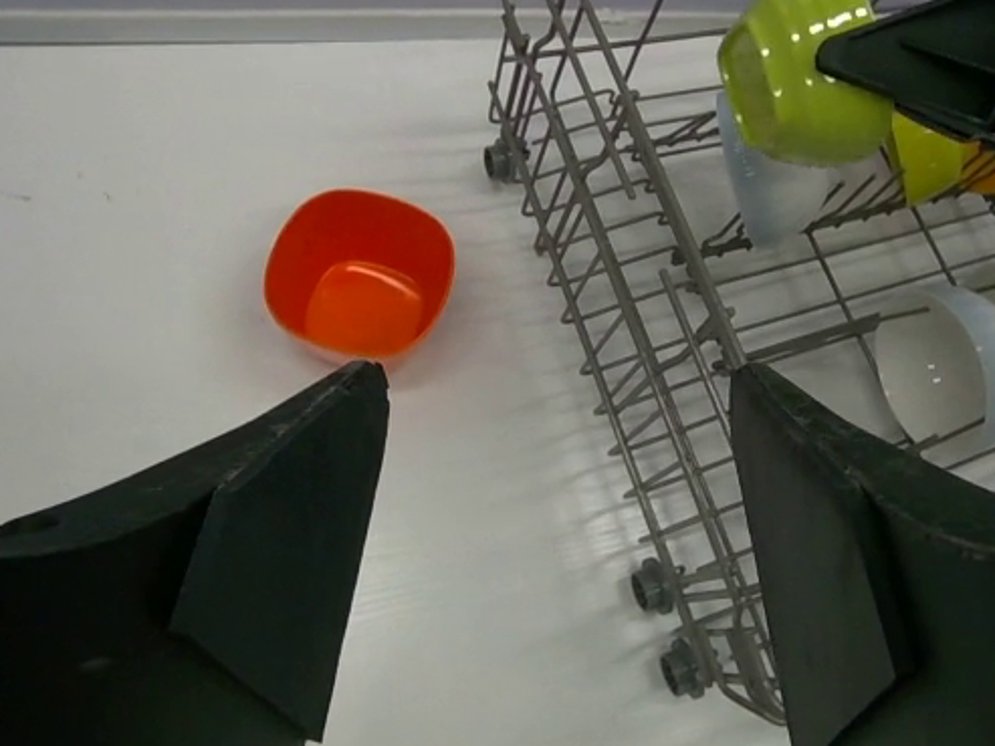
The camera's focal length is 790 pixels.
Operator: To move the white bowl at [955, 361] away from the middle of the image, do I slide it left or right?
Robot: right
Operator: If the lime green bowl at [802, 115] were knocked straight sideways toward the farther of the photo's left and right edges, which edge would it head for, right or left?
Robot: left
